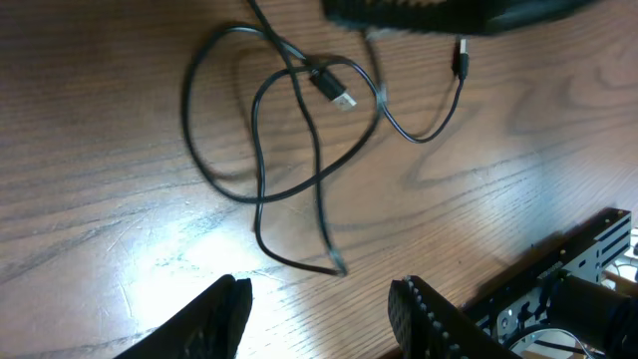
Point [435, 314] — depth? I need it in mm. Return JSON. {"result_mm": 73}
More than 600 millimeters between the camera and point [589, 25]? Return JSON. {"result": false}
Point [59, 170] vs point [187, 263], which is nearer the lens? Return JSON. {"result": "point [59, 170]"}
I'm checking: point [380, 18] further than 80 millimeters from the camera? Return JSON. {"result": true}
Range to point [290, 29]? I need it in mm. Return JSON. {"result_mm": 214}
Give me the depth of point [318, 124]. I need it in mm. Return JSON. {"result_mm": 233}
